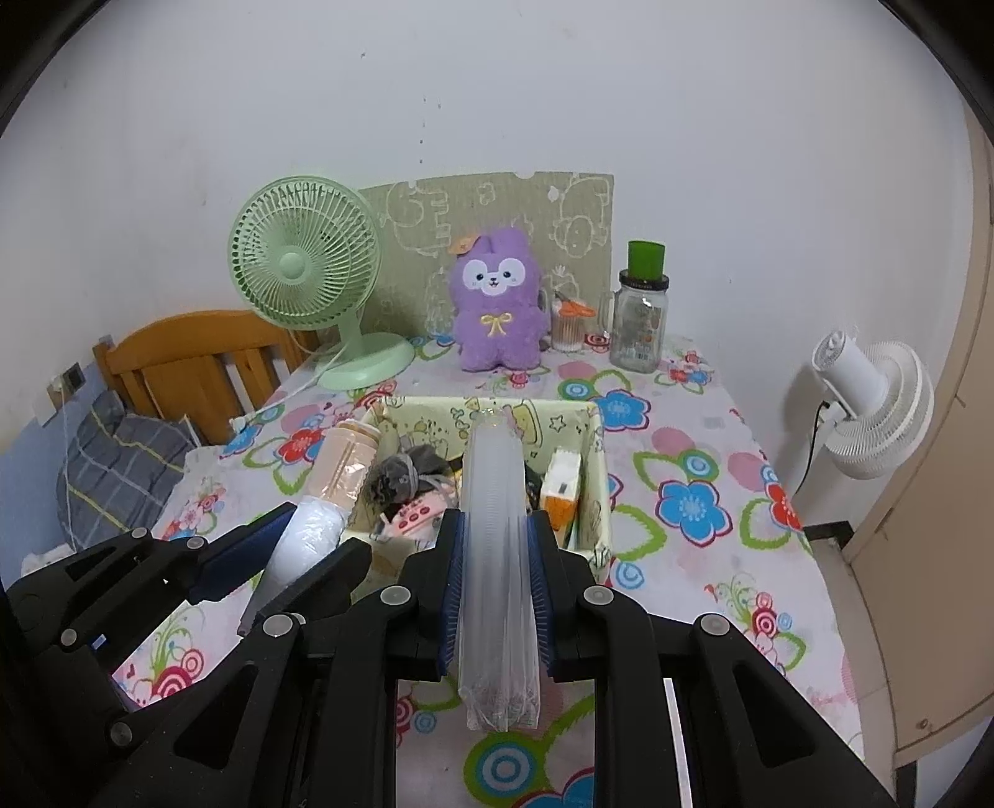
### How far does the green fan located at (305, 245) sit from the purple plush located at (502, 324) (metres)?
0.286

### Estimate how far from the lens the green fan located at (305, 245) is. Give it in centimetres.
37.9

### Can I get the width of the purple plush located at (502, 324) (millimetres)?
124

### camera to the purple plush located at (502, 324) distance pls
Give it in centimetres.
52.2

